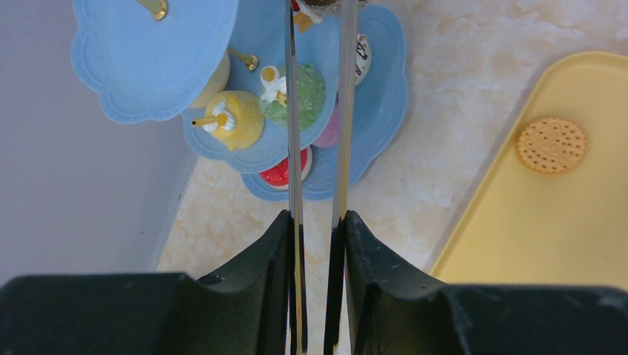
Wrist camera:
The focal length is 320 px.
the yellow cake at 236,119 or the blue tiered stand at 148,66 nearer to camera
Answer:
The blue tiered stand.
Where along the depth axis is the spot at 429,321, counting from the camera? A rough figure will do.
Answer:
~44mm.
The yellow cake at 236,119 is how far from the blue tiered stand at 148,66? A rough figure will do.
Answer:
~82mm.
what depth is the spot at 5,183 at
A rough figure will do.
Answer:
~346mm.
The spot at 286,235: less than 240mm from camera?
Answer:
Yes.
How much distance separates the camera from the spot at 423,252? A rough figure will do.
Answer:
~312mm.
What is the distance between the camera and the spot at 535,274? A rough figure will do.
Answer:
~267mm.
